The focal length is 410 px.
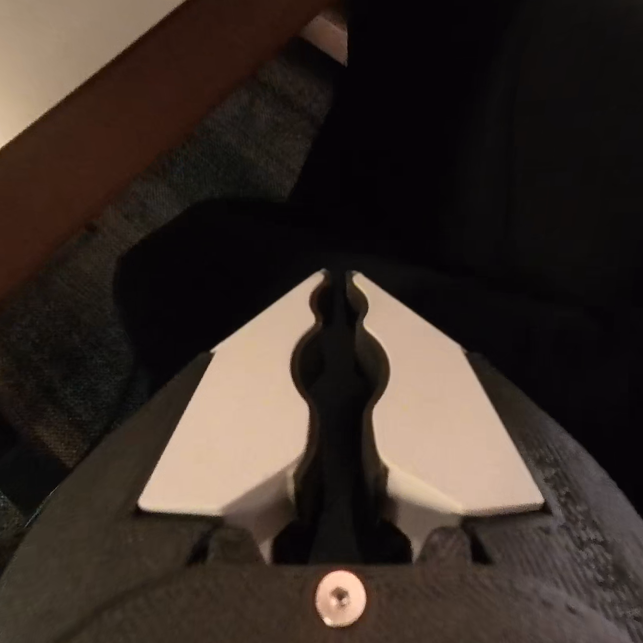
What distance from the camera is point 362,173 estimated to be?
9.90 inches

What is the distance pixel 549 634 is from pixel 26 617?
6.3 centimetres

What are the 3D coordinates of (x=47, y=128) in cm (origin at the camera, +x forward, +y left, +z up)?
(10.0, 6.3, 4.6)

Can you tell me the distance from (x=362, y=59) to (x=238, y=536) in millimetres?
310

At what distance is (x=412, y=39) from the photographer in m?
0.277

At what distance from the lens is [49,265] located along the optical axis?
85.0 centimetres

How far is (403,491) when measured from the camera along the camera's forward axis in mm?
69

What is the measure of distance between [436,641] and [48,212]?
0.128 m

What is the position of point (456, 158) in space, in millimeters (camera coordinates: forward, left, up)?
(224, -76, 91)

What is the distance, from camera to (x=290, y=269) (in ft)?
0.752

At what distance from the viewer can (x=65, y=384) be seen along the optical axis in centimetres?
78.6

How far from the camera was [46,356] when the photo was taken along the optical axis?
0.801m

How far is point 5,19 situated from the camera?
107 mm

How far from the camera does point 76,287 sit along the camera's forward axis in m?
0.833

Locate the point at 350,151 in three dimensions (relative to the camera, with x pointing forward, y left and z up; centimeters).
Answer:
(25.4, -2.0, 10.7)
